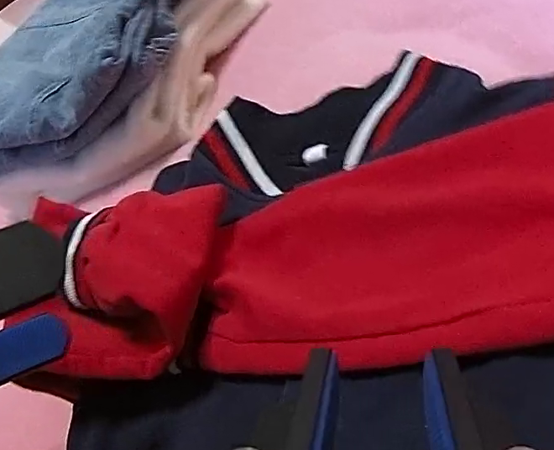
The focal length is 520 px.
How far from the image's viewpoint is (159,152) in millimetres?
402

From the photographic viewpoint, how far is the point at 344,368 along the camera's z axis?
0.19 m

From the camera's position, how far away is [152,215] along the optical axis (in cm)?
24.2

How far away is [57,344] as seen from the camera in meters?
0.18

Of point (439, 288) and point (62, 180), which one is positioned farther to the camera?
point (62, 180)

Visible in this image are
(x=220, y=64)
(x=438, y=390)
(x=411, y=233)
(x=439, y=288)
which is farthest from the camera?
(x=220, y=64)

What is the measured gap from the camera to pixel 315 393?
0.10 metres

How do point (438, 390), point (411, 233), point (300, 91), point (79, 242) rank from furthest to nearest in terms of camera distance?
point (300, 91) → point (79, 242) → point (411, 233) → point (438, 390)

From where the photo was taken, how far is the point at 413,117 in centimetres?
25.1

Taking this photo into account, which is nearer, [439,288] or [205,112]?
[439,288]

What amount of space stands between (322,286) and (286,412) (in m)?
0.12

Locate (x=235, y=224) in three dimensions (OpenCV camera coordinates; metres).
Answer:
(-0.022, 0.000, 0.271)

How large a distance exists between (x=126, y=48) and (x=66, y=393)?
0.24 m

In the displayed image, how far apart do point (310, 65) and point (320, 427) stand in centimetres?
31.5

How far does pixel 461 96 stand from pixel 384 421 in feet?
0.53

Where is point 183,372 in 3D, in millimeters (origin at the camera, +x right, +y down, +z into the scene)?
(-46, 69, 237)

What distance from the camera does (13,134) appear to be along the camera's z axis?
41.0 centimetres

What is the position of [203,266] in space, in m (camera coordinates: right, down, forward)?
(-0.034, 0.019, 0.239)

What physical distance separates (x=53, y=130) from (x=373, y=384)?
0.34m

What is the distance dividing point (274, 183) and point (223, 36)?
0.25 meters

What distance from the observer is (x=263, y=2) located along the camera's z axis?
0.51m

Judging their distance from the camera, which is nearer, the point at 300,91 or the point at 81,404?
the point at 81,404

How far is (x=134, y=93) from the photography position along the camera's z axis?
381 mm
